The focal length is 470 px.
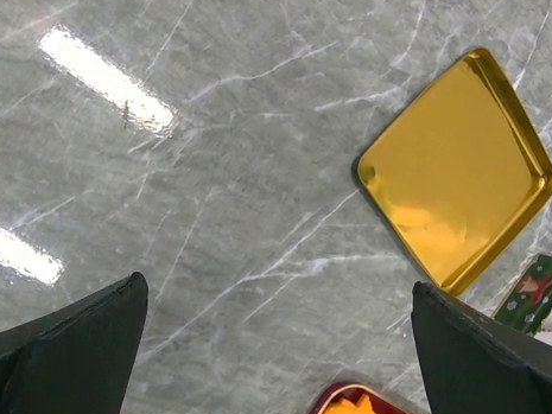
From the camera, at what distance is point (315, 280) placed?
40.1 cm

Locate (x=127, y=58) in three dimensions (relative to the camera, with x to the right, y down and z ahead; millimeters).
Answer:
(-103, -103, 335)

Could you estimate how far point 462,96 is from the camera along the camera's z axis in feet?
1.405

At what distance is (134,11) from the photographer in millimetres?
334

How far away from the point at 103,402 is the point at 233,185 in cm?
26.1

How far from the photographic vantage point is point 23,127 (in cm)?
31.9

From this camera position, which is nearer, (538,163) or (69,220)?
(69,220)

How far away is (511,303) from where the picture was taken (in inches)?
18.34

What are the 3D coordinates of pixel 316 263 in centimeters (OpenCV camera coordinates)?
(3.5, 5.0, 40.0)

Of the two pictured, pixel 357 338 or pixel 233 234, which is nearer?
pixel 233 234

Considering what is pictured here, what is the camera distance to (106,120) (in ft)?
1.098

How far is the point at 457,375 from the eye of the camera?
0.339ft

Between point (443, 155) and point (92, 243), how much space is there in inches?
12.23

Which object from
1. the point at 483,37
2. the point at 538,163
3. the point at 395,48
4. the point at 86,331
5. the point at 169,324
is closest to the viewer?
the point at 86,331

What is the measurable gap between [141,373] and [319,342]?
153 mm

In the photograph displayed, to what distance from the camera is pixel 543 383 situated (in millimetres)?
68

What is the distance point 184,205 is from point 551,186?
36.7 cm

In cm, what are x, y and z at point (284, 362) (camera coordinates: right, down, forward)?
(0.7, 13.6, 40.0)

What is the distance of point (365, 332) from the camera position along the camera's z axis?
16.67 inches

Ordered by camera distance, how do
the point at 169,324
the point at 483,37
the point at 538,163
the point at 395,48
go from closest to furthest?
1. the point at 169,324
2. the point at 395,48
3. the point at 483,37
4. the point at 538,163

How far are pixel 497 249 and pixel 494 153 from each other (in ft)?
0.313

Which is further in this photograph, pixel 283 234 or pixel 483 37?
pixel 483 37

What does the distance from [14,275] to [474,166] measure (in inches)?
15.71
